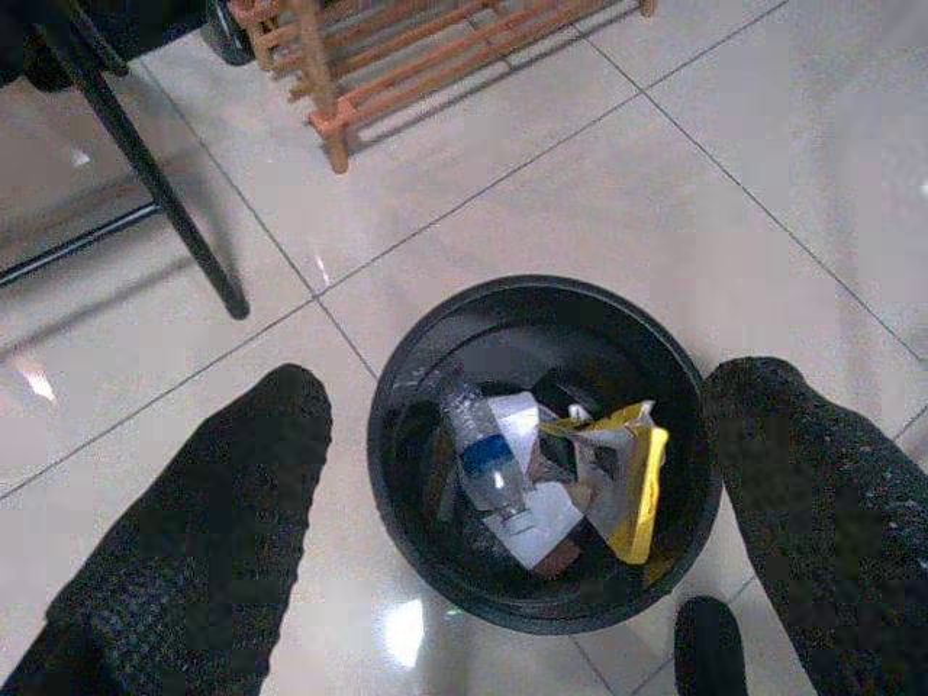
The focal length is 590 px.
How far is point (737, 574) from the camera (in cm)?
63.1
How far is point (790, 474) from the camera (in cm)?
7.6
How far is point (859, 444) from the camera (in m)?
0.070
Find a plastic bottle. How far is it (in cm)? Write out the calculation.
Position in the image: (487, 463)
Edges: (446, 378), (521, 531)
Size in the image = sqrt((521 - 446)**2 + (531 - 378)**2) = 170 px
True size ~ 16.0 cm
Depth = focal length * true size / size in the image = 590 * 16.0 / 170 = 55.5 cm
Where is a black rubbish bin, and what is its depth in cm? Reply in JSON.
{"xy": [519, 332], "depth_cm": 53.8}
